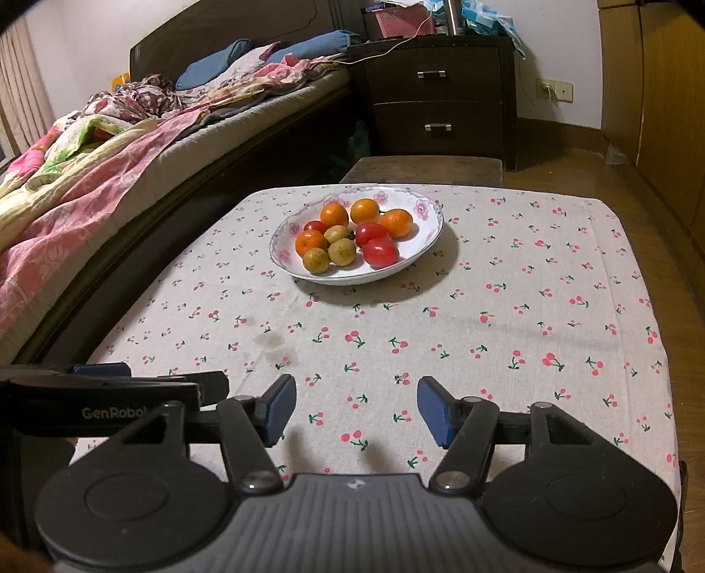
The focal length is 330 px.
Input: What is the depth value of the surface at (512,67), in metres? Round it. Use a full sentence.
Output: Measured from the camera, the surface at (512,67) is 0.74 metres away.
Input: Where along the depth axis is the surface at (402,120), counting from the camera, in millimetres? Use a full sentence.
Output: The distance from the camera to the surface at (402,120) is 1010 millimetres.
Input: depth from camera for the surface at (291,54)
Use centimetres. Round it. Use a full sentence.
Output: In this image, the depth of the surface at (291,54) is roughly 74 centimetres.
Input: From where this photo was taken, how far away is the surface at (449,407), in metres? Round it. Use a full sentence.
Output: Along the camera's viewing axis, the surface at (449,407) is 0.11 metres out.
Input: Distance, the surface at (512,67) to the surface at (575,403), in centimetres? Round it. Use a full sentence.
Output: The vector from the surface at (512,67) to the surface at (575,403) has a length of 105 centimetres.
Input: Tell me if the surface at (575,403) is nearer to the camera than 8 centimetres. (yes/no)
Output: No.
